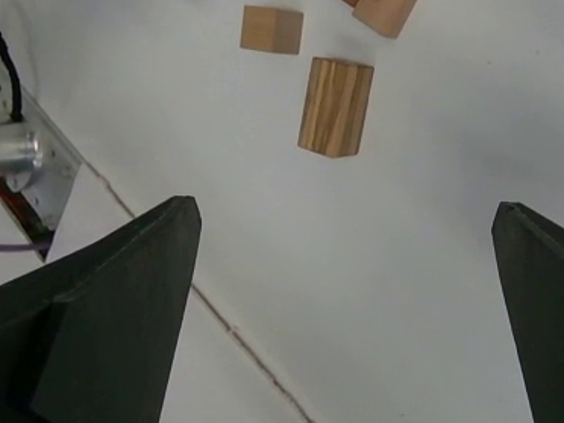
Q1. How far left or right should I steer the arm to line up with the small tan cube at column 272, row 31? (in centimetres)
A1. 4.8 to the left

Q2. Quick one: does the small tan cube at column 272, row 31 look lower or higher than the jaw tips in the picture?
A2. higher

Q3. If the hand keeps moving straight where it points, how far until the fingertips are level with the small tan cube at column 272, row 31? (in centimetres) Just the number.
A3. 22.8

